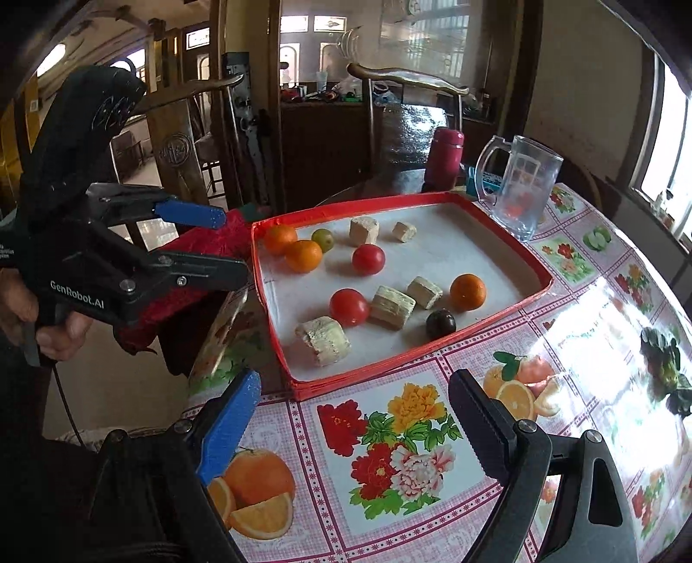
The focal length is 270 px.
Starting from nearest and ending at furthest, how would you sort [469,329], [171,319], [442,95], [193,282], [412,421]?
1. [193,282]
2. [412,421]
3. [469,329]
4. [171,319]
5. [442,95]

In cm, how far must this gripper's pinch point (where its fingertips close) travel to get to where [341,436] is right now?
6.8

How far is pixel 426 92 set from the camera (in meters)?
0.618

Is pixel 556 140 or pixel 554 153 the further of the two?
pixel 556 140

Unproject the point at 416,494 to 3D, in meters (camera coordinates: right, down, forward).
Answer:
(0.041, 0.128, 0.136)

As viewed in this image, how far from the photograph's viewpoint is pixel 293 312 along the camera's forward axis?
0.762 ft

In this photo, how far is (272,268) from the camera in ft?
0.879

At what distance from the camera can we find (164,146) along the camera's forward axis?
1.616 ft

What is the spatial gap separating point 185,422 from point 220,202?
83.86 inches

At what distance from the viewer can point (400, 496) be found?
0.135 m

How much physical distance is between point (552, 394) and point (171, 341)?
662 mm

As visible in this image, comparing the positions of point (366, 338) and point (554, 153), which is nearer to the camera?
point (366, 338)

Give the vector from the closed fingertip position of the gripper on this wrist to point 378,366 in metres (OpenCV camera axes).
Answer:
(0.016, 0.008, 0.039)

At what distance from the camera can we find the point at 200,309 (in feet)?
1.817

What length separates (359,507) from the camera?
13.0 centimetres

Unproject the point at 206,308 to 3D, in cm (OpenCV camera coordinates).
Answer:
(-34.5, 2.4, 55.8)

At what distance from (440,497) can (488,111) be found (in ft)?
5.767

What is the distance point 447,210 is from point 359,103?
936 millimetres

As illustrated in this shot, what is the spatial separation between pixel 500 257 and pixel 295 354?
27.0cm

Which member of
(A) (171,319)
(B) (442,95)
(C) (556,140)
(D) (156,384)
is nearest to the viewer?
(A) (171,319)

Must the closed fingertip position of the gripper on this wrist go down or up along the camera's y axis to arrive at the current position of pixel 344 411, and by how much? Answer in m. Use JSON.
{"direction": "down", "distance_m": 0.044}

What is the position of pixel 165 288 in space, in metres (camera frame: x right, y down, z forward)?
(-0.083, -0.004, 0.097)

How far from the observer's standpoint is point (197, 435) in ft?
0.212

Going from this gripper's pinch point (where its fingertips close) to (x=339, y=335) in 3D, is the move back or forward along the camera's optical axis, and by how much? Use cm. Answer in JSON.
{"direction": "forward", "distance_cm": 5.5}

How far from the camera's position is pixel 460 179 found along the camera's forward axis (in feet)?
1.799

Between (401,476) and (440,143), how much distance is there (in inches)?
21.38

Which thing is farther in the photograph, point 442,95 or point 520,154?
point 442,95
